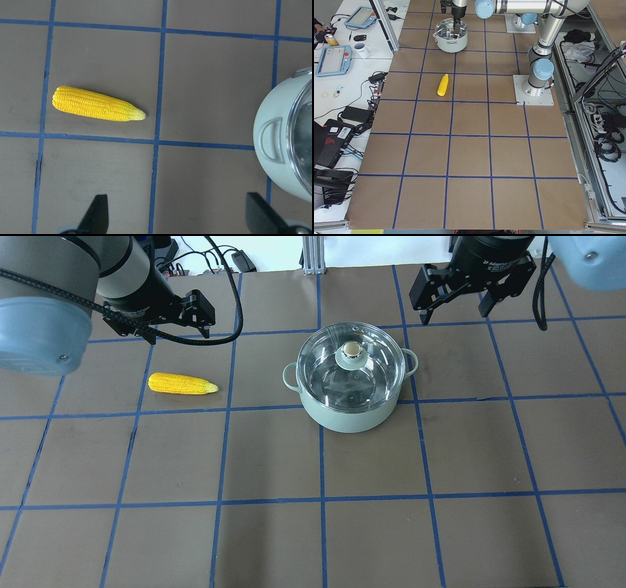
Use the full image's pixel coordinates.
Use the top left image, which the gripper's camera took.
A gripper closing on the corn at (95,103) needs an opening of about 49 millimetres.
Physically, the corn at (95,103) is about 183 millimetres in length.
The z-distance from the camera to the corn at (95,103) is 433 millimetres.
